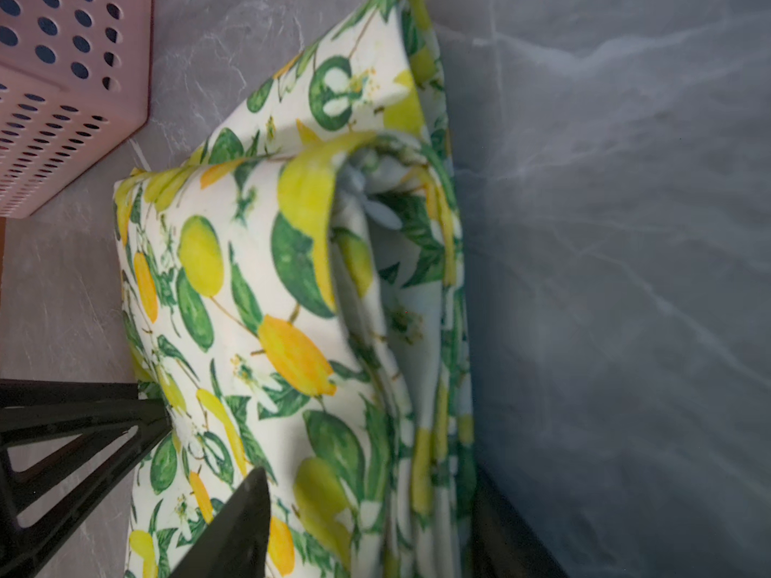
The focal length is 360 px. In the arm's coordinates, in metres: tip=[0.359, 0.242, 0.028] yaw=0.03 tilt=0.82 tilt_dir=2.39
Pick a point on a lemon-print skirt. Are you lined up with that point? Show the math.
Lemon-print skirt: pixel (290, 246)
Spot straight below the gripper: (362, 485)
Offset right in the picture ≈ 0.003 m
Offset up in the picture ≈ 0.055 m
Picture right, in the arm's axes = (cos(yaw), sin(yaw)) = (cos(0.03), sin(0.03)) = (1.000, 0.030)
Picture up, in the arm's axes = (-sin(yaw), cos(yaw)) = (-0.030, 1.000)
Move = offset right * picture right + offset up * picture up = 0.003 * (1.000, 0.030) + 0.055 * (-0.030, 1.000) = (0.001, 0.055) m
Goal = tip + move = (0.359, 0.242) + (0.001, 0.055) = (0.360, 0.297) m
Length of the move = sqrt(0.001^2 + 0.055^2) = 0.055 m
Lined up (within 0.02 m)? 0.055 >= 0.02, so no
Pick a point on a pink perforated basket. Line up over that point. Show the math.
Pink perforated basket: pixel (49, 86)
Spot straight below the gripper: (362, 485)
Offset right in the picture ≈ -0.185 m
Offset up in the picture ≈ 0.153 m
Picture right, in the arm's axes = (cos(yaw), sin(yaw)) = (cos(0.03), sin(0.03)) = (1.000, 0.030)
Picture up, in the arm's axes = (-sin(yaw), cos(yaw)) = (-0.030, 1.000)
Move = offset right * picture right + offset up * picture up = -0.185 * (1.000, 0.030) + 0.153 * (-0.030, 1.000) = (-0.190, 0.147) m
Goal = tip + move = (0.359, 0.242) + (-0.190, 0.147) = (0.169, 0.389) m
Length of the move = sqrt((-0.190)^2 + 0.147^2) = 0.240 m
Lined up before the move (within 0.02 m)? 0.240 >= 0.02, so no
